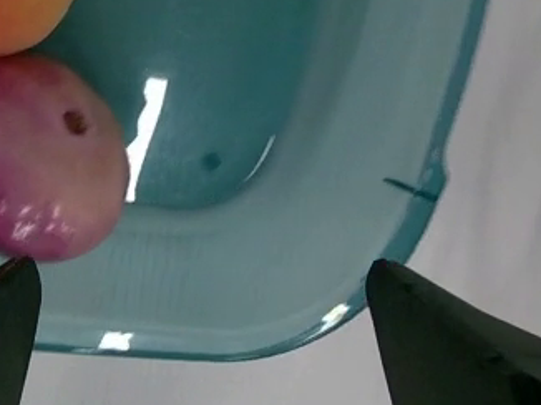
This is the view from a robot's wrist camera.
Question: Which way should the camera pan to bring the purple onion to the centre of the view, left or right?
Answer: left

Question: If the photo were flipped horizontally, which side would the purple onion be on, left or right?
Answer: right

